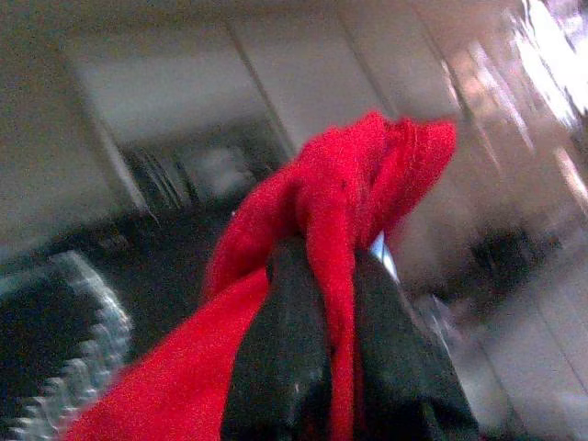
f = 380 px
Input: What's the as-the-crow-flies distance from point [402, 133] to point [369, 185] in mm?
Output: 20
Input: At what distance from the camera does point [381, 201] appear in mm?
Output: 95
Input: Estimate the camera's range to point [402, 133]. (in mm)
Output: 101
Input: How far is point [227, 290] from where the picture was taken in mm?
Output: 105
